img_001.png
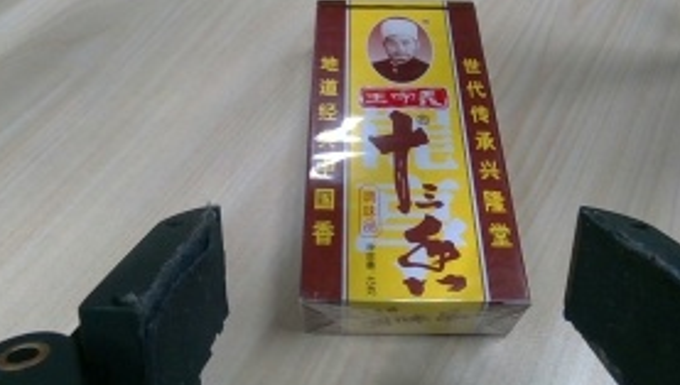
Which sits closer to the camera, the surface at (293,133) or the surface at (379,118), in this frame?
surface at (379,118)

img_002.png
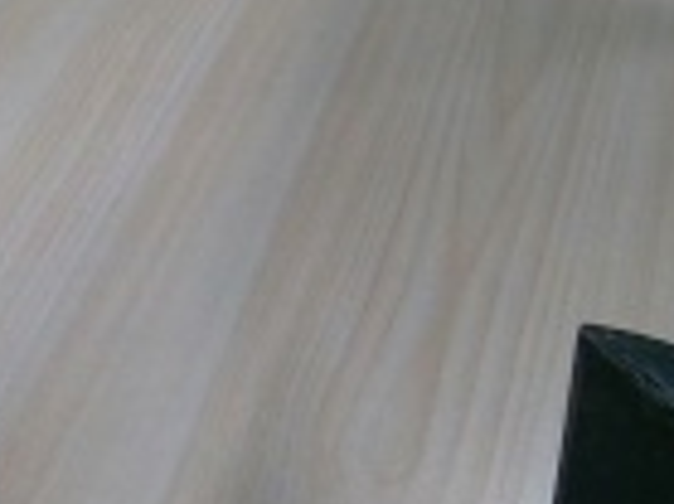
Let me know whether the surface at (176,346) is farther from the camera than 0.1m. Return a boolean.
true

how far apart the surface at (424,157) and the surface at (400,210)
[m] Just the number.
0.019

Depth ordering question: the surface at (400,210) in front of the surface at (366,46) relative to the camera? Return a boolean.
true

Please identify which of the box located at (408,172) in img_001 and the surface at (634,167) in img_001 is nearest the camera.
box located at (408,172) in img_001

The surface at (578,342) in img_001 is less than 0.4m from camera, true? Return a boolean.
true

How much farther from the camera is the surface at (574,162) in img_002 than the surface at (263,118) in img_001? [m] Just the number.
0.052

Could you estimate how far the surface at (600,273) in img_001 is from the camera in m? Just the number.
0.089

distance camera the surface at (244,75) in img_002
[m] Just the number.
0.245

